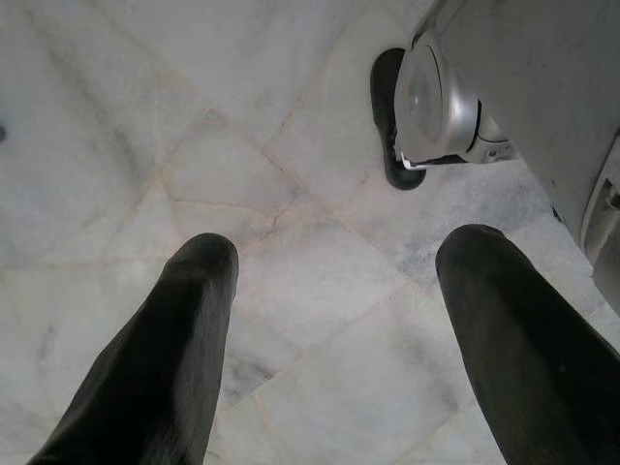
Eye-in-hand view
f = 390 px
In camera coordinates, pixel (61, 91) has a depth of 55.6cm.
The distance between the camera and pixel (194, 144) comes out to 56.8cm.
Pixel (548, 236) and pixel (17, 143) sit about 80.5cm from each other.
The distance of pixel (61, 91) from pixel (386, 147) is about 47.0cm.
From where the picture was taken, pixel (548, 236) is about 56.9cm away.
The range from the camera to pixel (17, 143) is 58.6cm.
